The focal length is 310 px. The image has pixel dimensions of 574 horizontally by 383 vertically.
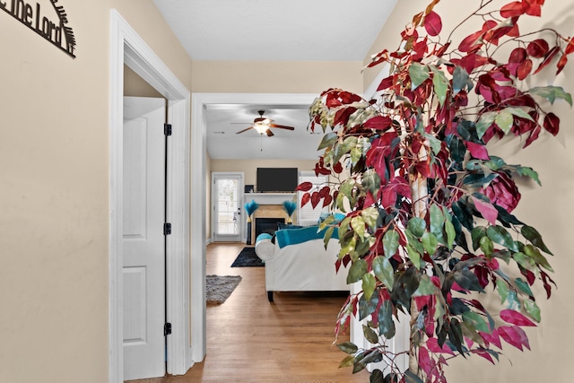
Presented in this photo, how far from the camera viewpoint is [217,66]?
258 centimetres

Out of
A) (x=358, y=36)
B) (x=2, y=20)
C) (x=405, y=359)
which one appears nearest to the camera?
(x=2, y=20)

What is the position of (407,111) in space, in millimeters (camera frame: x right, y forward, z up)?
(359, 924, 238)

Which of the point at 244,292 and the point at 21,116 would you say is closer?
the point at 21,116

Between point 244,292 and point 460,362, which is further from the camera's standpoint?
point 244,292

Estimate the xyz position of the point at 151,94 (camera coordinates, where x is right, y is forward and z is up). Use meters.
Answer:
(-1.08, 2.47, 0.77)

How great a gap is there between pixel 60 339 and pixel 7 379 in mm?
194

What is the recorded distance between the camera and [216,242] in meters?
8.56

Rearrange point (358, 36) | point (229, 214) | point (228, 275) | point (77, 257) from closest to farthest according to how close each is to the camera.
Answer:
point (77, 257) → point (358, 36) → point (228, 275) → point (229, 214)

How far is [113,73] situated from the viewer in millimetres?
1373

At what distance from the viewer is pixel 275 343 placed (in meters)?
2.81

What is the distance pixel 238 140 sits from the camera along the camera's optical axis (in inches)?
312

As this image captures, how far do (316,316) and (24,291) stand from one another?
116 inches

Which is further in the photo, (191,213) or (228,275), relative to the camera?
(228,275)

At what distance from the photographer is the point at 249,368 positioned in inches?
95.2

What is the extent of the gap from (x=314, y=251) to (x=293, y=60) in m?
2.24

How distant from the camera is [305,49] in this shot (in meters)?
2.40

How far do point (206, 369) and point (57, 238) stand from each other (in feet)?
6.05

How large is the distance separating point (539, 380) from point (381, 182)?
0.75 m

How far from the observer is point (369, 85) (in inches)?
94.2

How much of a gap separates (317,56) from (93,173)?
6.35ft

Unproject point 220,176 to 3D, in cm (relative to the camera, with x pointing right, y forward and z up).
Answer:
(-189, 876, 43)

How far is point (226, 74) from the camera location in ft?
8.46
